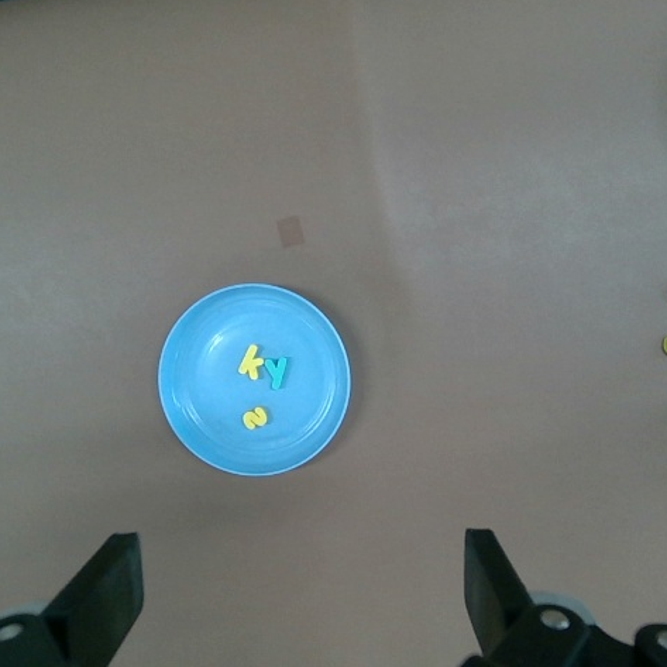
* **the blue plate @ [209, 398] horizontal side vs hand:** Left.
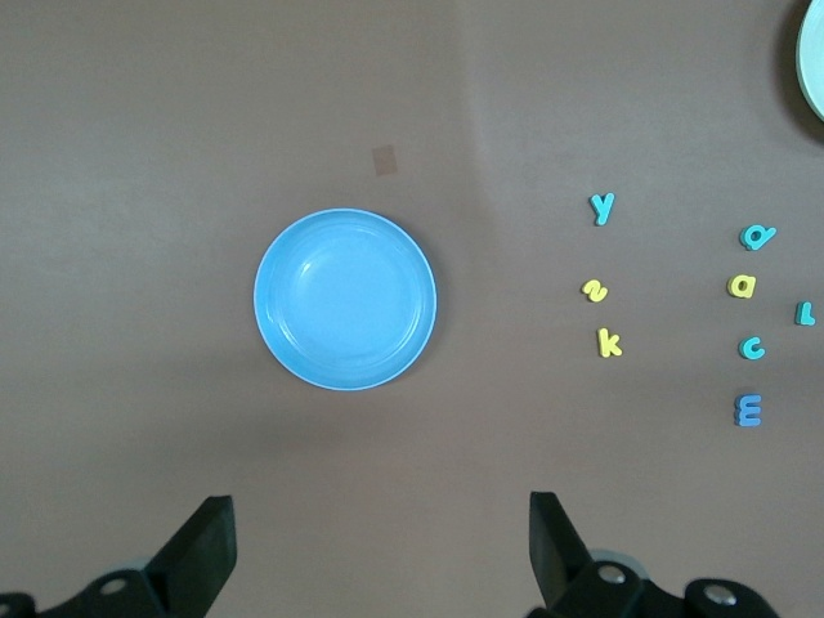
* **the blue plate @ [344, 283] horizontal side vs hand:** Left.
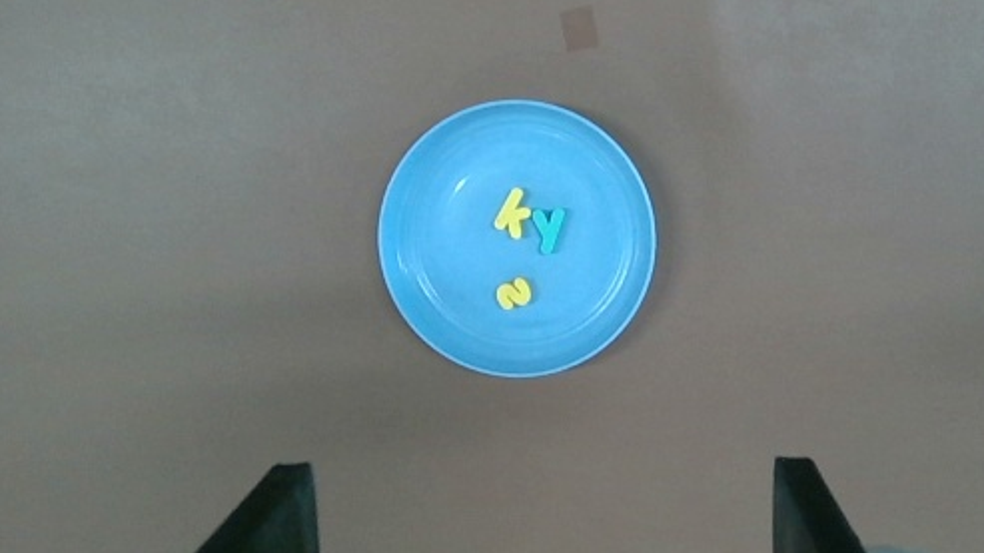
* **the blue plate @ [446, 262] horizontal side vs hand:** Left.
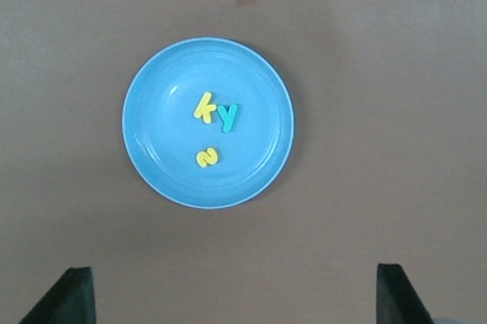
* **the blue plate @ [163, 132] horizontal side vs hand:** Left.
